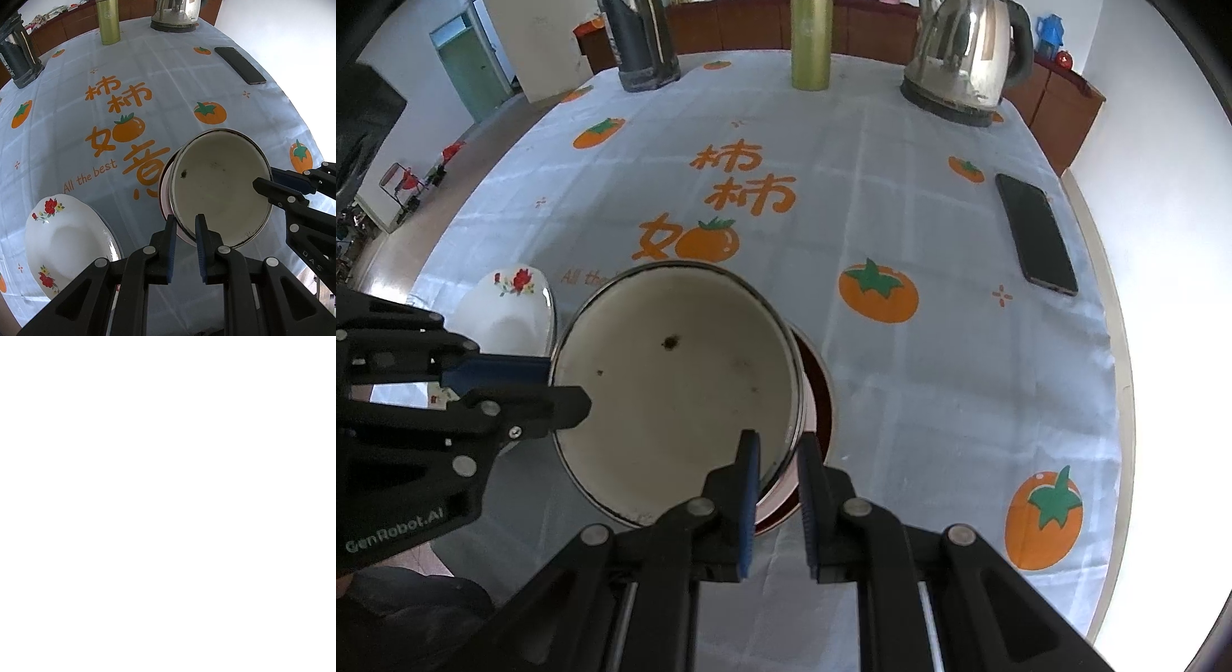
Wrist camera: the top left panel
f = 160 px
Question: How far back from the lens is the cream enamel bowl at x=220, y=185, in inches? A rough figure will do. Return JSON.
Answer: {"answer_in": 7}

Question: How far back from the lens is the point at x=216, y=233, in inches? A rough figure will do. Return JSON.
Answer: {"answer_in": 4}

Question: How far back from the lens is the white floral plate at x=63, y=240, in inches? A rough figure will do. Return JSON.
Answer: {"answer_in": 7}

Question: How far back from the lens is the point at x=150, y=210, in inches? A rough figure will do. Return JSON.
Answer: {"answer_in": 9}

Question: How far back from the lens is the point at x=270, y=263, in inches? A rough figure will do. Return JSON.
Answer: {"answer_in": 2}

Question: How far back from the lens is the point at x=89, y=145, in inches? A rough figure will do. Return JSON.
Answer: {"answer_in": 10}

